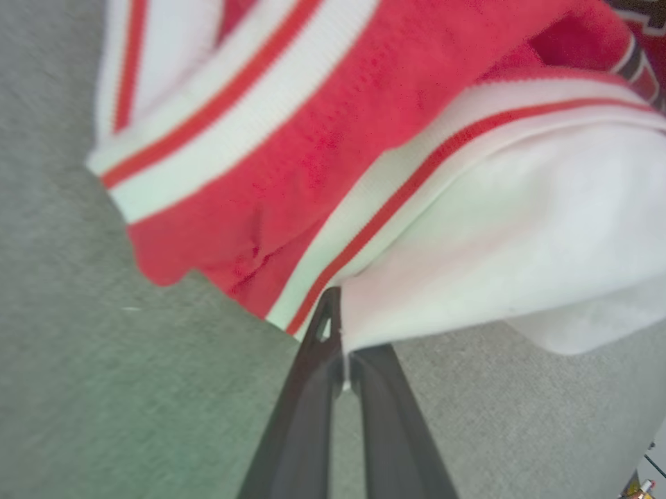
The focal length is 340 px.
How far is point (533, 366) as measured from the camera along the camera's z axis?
15.8 cm

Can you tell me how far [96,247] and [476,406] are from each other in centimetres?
15.4

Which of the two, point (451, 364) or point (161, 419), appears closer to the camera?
point (161, 419)

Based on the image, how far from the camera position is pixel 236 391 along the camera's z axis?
0.350ft

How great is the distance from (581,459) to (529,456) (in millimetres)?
46

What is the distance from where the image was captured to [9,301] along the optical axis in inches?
3.55

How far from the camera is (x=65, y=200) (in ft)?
0.318

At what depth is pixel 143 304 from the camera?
10.0 cm

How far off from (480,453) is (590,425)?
0.088 m

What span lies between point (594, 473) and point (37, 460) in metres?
0.257

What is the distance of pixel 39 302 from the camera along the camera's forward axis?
0.092 m

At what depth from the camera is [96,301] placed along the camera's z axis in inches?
3.80

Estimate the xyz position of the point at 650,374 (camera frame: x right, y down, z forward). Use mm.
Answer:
(204, 80, 197)

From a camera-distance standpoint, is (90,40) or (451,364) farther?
(451,364)

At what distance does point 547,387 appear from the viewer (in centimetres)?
16.3

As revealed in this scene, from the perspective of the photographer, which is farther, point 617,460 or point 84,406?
point 617,460

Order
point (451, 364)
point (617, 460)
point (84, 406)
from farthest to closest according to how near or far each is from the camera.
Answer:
point (617, 460) > point (451, 364) > point (84, 406)

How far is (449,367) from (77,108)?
0.512 feet

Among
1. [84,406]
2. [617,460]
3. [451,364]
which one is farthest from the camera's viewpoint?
[617,460]

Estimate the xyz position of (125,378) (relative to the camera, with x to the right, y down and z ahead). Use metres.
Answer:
(-0.059, 0.037, 0.097)

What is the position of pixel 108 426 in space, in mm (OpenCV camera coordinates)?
(-63, 50, 95)

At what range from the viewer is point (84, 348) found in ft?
0.311

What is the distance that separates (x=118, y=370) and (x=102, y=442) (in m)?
0.020
